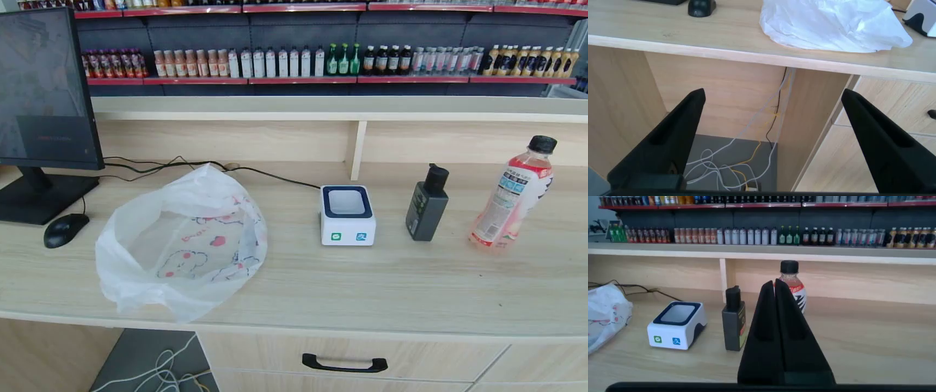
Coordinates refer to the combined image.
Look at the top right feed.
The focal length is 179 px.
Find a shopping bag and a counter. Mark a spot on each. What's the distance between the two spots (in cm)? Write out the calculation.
Shopping bag: pixel (833, 24), depth ≈ 25.9 cm
Counter: pixel (697, 49), depth ≈ 27.2 cm
Difference across the image ≈ 20.6 cm
Depth difference = 27.2 - 25.9 = 1.3 cm
Straight-line distance = √(difference across the image² + depth difference²) = √(20.6² + 1.3²) = 20.6 cm
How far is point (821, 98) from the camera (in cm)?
46.6
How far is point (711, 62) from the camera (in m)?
0.880
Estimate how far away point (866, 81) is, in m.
0.293
